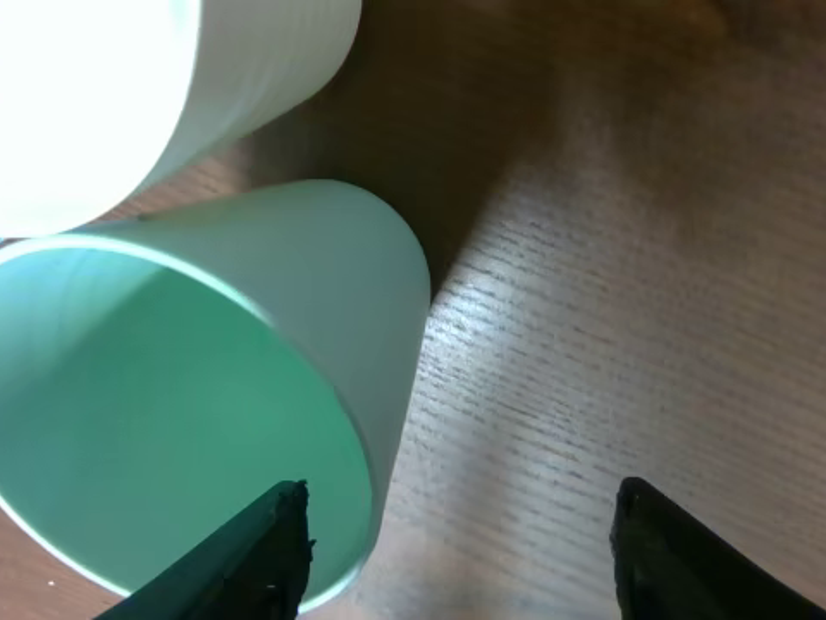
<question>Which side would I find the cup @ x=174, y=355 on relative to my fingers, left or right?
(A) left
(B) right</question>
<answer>A</answer>
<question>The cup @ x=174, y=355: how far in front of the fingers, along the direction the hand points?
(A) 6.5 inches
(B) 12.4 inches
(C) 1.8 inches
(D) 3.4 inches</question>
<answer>C</answer>
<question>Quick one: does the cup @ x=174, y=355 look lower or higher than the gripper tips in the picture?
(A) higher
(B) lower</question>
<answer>A</answer>
